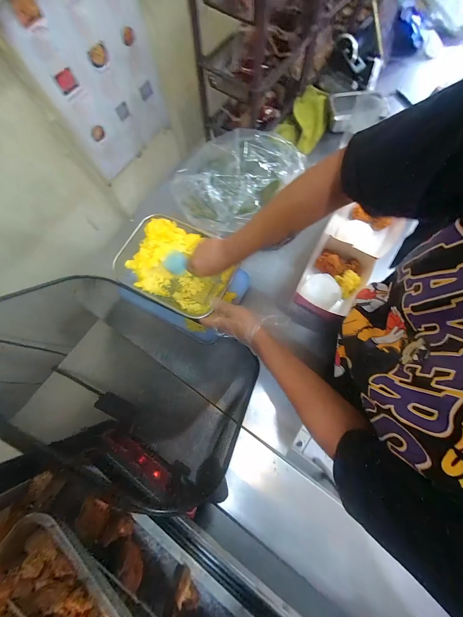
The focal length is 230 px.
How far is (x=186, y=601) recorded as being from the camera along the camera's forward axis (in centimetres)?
33.0

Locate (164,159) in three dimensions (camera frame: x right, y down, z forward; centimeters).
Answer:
(-22.6, -50.3, 75.9)

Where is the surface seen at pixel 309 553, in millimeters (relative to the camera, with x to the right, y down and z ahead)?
(162, 511, 469)

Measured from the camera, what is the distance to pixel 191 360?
21.55 inches

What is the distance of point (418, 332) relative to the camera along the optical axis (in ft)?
0.861

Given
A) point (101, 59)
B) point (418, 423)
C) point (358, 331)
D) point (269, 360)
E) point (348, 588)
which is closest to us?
point (418, 423)

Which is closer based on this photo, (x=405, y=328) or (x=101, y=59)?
(x=405, y=328)

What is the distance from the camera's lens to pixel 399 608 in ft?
1.409

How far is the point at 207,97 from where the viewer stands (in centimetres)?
60.9

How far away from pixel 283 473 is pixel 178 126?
4.208 ft

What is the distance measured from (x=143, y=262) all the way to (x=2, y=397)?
783 mm

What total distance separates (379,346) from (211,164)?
1.778 feet

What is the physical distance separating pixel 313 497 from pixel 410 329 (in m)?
0.445

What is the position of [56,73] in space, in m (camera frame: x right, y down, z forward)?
(-0.362, -0.486, 0.466)

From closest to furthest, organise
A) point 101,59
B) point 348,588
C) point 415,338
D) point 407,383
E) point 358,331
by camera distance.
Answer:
point 407,383 < point 415,338 < point 358,331 < point 348,588 < point 101,59

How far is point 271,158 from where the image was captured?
56.7 centimetres

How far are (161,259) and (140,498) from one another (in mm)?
493

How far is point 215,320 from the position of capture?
0.462 metres

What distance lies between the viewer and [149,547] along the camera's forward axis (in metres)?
0.365

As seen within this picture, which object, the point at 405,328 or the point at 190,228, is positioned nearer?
the point at 405,328

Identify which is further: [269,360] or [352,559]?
[352,559]

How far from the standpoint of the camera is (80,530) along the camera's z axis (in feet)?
1.131

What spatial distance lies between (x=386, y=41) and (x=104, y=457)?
140.4cm
